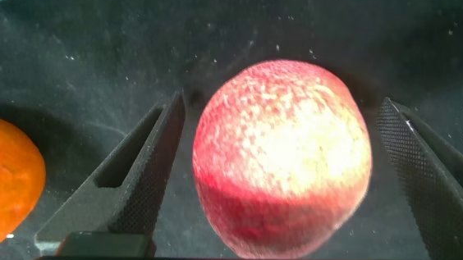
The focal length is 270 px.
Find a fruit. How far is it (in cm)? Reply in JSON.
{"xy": [283, 157], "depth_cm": 7.1}
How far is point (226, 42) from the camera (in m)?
0.12
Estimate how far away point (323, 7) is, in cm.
10.6
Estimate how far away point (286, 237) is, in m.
0.07
